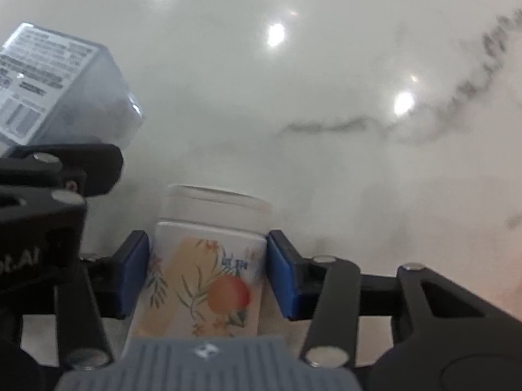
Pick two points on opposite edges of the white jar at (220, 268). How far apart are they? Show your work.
True size ≈ 3.7 cm
Edge pixels: (150, 260), (263, 274)
Size in pixels = √((263 − 150)² + (274 − 260)²) = 114 px
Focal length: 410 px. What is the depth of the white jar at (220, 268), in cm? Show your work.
Distance from the camera = focal length × true size / size in pixels = 410 × 3.7 / 114 = 13.3 cm
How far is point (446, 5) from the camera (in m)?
0.228
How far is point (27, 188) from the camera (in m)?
0.079
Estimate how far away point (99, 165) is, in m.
0.129
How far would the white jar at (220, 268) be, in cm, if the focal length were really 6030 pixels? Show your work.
Distance from the camera = focal length × true size / size in pixels = 6030 × 3.7 / 114 = 195.7 cm
